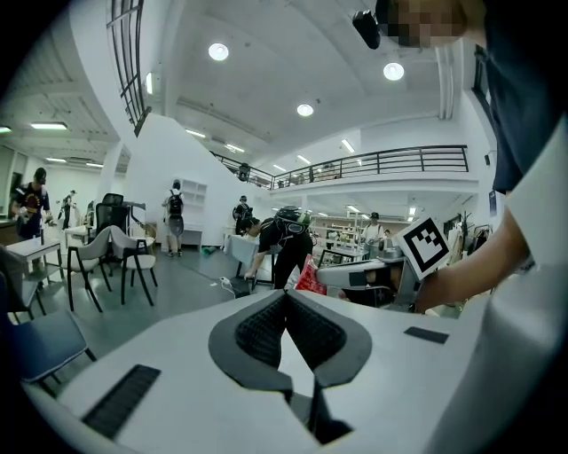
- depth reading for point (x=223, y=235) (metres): 4.48
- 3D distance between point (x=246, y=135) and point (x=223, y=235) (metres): 6.51
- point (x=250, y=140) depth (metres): 7.79
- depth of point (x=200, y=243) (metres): 3.58
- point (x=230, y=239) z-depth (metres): 2.27
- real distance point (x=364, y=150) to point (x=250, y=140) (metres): 6.80
